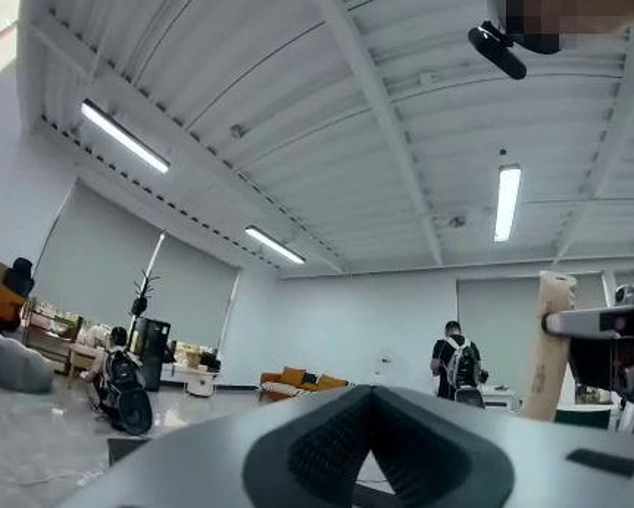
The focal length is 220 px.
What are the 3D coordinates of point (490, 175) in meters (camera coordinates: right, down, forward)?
(1.728, -0.875, 1.812)

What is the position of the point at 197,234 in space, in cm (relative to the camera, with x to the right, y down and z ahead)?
(-235.7, -40.5, 435.7)

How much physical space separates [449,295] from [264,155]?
344.5 centimetres

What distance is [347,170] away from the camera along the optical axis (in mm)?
2359

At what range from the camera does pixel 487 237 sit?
270.2cm

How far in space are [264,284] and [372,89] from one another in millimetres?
4804

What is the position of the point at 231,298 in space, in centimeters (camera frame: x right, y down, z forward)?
(-191.1, 93.9, 489.4)

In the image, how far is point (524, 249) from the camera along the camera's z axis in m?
2.634

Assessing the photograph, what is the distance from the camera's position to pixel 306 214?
130.39 inches

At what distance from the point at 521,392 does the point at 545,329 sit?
12.558 feet

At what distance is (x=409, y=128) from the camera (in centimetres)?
171.9

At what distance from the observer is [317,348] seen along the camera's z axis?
166.74 inches

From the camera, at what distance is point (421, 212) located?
235.3 centimetres

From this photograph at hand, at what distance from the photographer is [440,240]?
3.127m

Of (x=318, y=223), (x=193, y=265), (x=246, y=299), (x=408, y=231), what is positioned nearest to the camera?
(x=408, y=231)

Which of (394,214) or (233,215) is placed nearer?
(394,214)

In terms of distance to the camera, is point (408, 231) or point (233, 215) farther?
point (233, 215)

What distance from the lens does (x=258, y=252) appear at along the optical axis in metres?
5.134

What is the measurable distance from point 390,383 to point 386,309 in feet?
4.307

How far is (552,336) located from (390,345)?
12.334ft

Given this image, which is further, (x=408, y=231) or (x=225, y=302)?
(x=225, y=302)

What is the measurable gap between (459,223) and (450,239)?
1126 mm

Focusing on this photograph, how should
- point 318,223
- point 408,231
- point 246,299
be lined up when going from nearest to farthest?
1. point 408,231
2. point 318,223
3. point 246,299
